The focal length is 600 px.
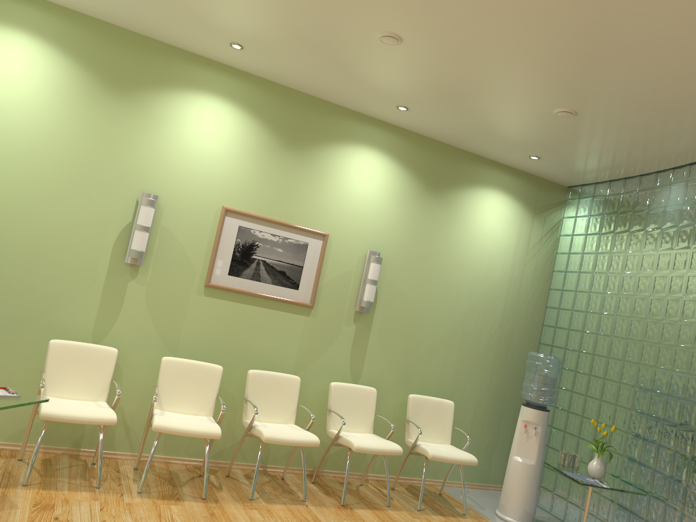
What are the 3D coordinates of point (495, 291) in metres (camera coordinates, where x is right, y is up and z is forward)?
(1.53, -0.32, 6.28)

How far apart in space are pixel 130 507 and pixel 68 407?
801 mm

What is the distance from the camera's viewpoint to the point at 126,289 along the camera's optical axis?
15.8ft

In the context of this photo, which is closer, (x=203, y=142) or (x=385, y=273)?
(x=203, y=142)

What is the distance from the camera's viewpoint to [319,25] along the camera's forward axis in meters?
4.01

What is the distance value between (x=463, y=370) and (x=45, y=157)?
4.26 metres

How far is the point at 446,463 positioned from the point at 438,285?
180cm

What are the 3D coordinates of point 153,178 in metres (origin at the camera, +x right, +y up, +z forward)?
(-1.58, 0.67, 4.88)

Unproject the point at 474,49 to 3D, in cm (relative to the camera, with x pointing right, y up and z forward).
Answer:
(81, 136, 388)

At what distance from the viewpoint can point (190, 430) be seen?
427 cm

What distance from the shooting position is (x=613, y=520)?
5101 mm

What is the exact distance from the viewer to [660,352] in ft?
16.4

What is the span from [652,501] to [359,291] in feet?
9.58

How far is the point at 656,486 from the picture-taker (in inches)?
185

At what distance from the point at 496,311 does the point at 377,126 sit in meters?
2.29

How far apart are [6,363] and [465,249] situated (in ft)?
13.7

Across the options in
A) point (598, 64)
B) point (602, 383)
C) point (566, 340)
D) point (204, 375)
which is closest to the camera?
point (598, 64)

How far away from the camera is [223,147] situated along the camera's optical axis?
5.11 m

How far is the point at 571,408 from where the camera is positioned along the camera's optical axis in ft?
19.4

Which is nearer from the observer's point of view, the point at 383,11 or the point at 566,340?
the point at 383,11

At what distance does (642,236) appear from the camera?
5517 millimetres

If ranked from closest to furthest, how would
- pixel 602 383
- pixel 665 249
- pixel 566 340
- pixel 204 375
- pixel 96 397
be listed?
pixel 96 397, pixel 204 375, pixel 665 249, pixel 602 383, pixel 566 340

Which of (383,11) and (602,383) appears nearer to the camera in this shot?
(383,11)
